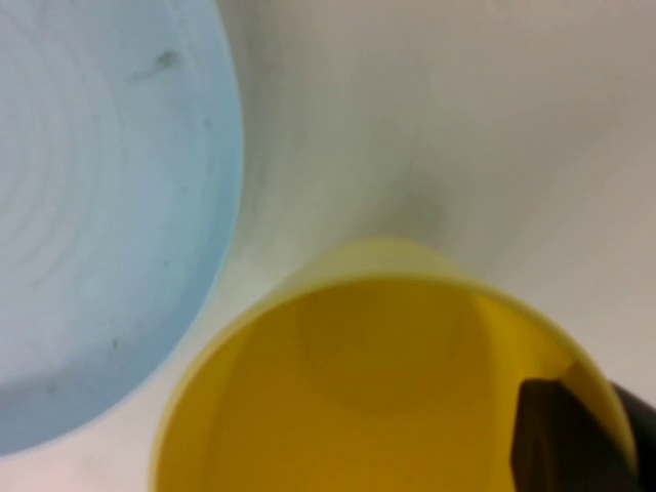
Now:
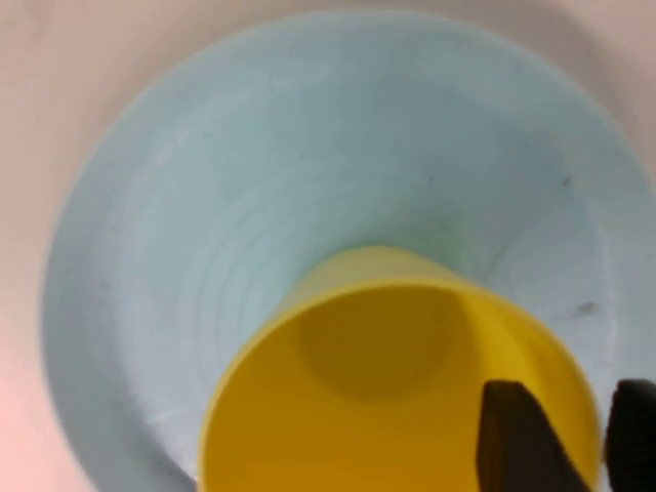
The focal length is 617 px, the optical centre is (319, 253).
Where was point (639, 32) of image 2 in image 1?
out of view
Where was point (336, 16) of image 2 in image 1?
out of view
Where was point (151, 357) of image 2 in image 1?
out of view
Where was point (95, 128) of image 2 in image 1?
out of view
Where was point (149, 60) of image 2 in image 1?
out of view
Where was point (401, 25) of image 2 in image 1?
out of view
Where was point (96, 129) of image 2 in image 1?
out of view
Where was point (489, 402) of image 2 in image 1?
on the gripper
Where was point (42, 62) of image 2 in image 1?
out of view
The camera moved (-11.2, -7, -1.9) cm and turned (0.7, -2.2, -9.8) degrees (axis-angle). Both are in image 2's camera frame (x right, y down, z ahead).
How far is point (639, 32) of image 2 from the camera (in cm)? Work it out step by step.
Same point in image 1: out of view, so can't triangulate
Depth by eye ≈ 19.6 cm
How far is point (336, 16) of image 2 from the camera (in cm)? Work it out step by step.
Same point in image 1: out of view, so can't triangulate
Depth by eye ≈ 19.2 cm
